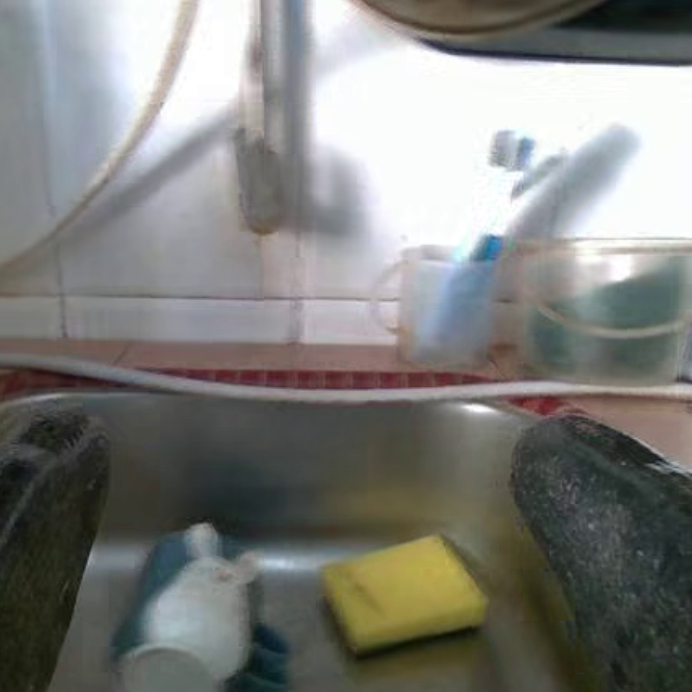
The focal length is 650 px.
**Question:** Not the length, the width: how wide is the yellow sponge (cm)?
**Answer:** Around 6.6 centimeters.

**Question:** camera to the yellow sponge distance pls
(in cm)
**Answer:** Around 43.9 centimeters.

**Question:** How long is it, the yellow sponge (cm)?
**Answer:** Around 9.6 centimeters.

